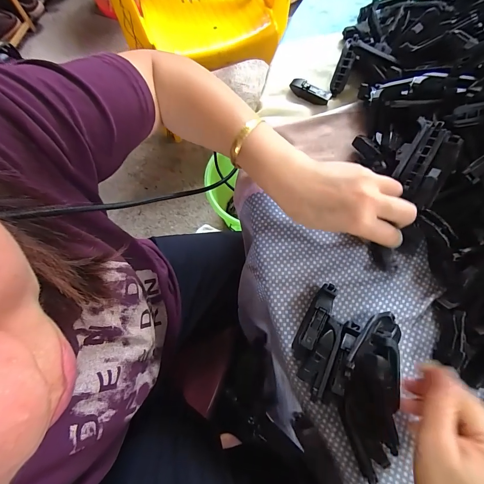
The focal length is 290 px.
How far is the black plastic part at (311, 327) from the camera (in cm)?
27.2
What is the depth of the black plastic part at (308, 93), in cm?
35.0
